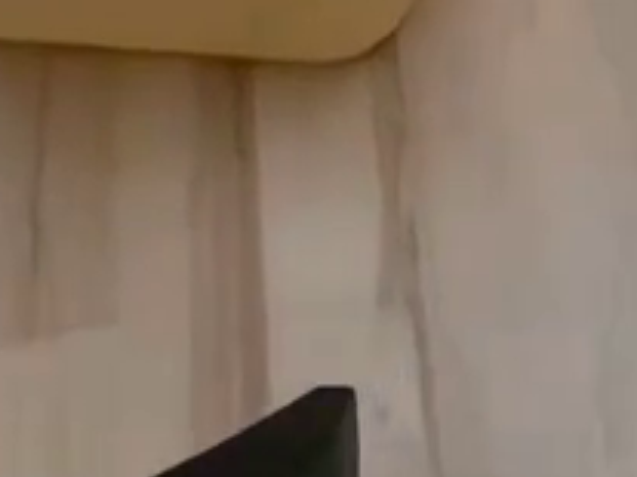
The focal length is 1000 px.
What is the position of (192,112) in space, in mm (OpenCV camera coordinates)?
(-39, -41, 338)

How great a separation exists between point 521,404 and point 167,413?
10.4 centimetres

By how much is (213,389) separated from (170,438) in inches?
0.73

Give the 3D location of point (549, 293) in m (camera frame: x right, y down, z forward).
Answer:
(0.069, 0.016, 0.288)

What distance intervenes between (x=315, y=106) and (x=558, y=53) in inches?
3.16

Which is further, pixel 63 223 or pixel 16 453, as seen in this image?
pixel 63 223

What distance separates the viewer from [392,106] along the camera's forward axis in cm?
32.1

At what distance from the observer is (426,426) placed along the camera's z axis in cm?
28.4

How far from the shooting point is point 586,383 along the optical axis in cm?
27.7

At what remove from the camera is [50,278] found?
1.076 ft

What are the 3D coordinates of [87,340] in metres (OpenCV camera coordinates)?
(-0.068, 0.031, 0.318)

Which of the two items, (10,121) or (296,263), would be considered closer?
(296,263)

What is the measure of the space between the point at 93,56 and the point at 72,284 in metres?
0.081

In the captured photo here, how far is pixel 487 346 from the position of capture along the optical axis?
28.8 centimetres

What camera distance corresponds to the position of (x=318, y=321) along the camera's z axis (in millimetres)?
302

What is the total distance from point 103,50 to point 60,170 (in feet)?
0.147

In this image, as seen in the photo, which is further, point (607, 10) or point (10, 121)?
point (10, 121)

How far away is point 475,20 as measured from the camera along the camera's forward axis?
325mm

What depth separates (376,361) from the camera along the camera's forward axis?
11.56 inches

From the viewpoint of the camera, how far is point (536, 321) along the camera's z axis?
287 millimetres

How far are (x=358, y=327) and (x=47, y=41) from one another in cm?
14.3
